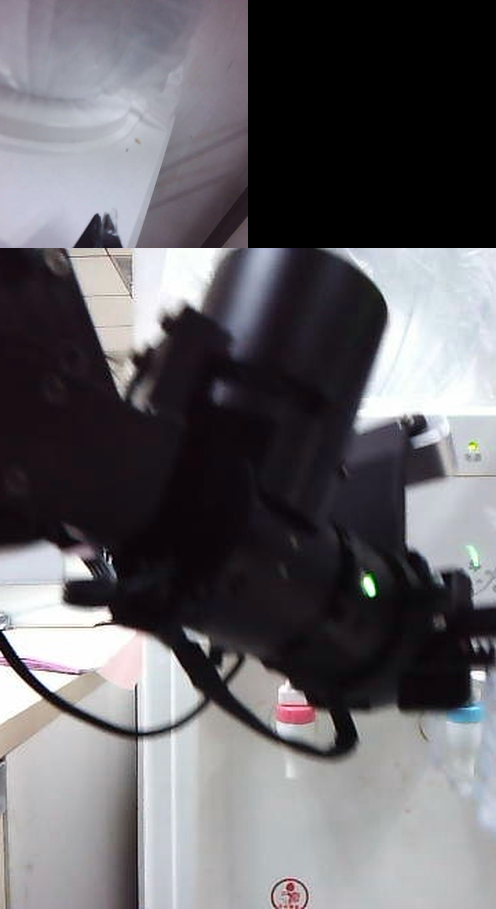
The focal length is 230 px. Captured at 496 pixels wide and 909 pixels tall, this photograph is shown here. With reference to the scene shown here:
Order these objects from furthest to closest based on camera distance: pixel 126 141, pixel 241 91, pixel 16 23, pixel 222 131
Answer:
1. pixel 222 131
2. pixel 241 91
3. pixel 126 141
4. pixel 16 23

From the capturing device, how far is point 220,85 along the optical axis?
33.5cm

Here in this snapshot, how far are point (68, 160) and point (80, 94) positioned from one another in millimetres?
51

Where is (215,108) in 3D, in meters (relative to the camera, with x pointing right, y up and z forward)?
(0.134, 0.023, 0.348)

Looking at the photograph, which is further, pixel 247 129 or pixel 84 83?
pixel 247 129

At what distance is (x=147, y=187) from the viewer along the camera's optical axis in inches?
6.94

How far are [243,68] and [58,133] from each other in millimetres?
265

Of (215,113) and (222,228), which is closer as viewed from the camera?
(215,113)

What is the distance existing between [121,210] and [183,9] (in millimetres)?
128

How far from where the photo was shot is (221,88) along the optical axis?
336 mm

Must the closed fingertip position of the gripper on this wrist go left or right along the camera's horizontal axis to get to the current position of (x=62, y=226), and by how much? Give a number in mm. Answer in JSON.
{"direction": "left", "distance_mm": 23}

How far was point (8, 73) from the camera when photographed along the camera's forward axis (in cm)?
15.4

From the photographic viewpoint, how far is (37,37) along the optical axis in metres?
0.12

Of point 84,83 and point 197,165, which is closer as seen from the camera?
point 84,83

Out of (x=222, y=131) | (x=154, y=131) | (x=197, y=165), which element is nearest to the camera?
(x=154, y=131)

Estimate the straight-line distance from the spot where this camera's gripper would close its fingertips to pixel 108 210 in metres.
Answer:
0.05

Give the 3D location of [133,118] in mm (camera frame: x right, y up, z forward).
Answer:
(11, 6, 261)

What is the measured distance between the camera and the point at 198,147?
377 mm

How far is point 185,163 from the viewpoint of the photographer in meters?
0.40

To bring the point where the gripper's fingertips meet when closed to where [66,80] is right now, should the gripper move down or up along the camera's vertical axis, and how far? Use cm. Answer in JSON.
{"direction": "up", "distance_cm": 6.5}

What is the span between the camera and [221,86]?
1.098 feet

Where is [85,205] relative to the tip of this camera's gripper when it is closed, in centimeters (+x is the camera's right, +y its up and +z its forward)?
(-1.3, -1.3, 4.8)

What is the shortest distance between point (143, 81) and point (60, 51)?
65mm

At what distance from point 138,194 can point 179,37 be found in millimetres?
112

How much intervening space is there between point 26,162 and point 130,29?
0.11 metres

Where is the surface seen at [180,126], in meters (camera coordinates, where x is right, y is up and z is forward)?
(0.090, -0.005, 0.376)

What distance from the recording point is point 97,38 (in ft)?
0.42
